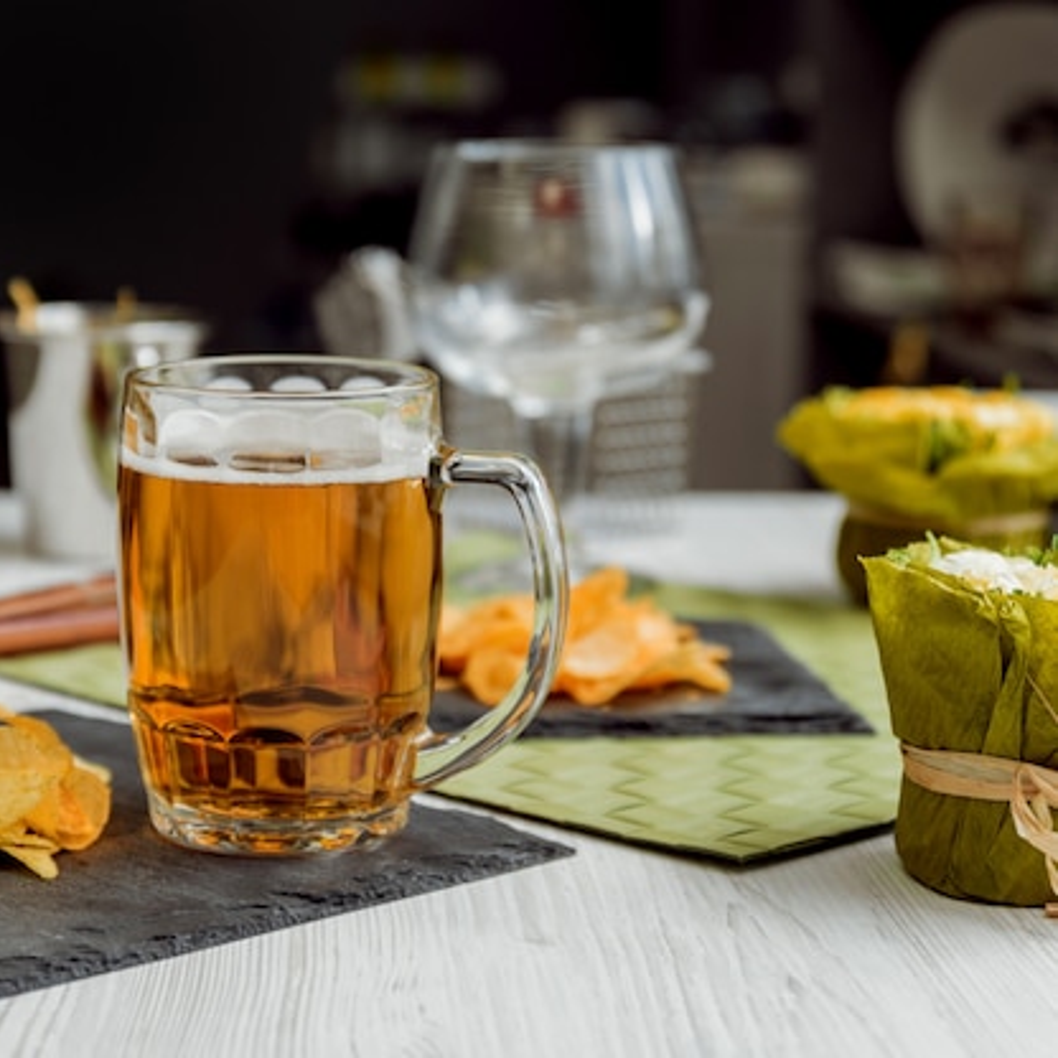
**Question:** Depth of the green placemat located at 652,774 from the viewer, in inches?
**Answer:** 45.5 inches, roughly.

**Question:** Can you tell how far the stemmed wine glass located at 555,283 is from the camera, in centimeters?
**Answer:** Maybe 150.0 centimeters.

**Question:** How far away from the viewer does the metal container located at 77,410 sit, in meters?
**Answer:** Approximately 1.540 meters.

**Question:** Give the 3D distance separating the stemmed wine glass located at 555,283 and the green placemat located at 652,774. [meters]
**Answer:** It comes to 0.386 meters.

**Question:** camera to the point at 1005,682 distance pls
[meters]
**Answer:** 1.016 meters, roughly.

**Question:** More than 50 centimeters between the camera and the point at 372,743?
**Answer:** yes

